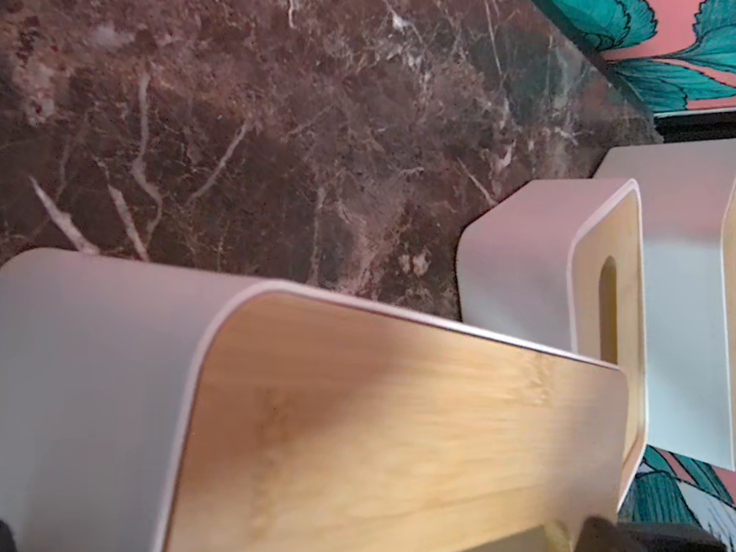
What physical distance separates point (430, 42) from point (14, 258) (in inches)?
8.69

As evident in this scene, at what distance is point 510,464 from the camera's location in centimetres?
17.5

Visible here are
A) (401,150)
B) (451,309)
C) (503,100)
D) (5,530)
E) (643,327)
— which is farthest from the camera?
(643,327)

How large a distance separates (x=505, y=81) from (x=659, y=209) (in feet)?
0.482

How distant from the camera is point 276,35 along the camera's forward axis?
20.4 cm

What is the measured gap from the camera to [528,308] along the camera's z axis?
0.293 m

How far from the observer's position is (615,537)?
96 mm

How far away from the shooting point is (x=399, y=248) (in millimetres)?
279

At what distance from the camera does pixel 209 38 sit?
0.591 ft

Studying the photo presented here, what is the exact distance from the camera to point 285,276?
0.219 meters

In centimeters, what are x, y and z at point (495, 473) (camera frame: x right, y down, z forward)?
(3.3, 5.0, 16.6)

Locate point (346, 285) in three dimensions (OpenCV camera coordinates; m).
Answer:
(-0.011, 0.003, 0.249)

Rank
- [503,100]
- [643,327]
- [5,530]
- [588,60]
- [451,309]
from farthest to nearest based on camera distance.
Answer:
1. [588,60]
2. [643,327]
3. [503,100]
4. [451,309]
5. [5,530]

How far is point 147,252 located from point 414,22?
0.175m

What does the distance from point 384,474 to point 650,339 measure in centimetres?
38.1

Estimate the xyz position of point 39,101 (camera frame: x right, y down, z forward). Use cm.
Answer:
(-8.9, -4.4, 13.9)

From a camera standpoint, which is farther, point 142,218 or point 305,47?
point 305,47

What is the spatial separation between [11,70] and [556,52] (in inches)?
14.48

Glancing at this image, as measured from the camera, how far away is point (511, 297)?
0.297 m

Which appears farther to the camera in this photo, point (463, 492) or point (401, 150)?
point (401, 150)

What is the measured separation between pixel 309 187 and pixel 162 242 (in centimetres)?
7.1

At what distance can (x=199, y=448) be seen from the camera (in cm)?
8.3

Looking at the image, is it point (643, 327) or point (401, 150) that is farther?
point (643, 327)
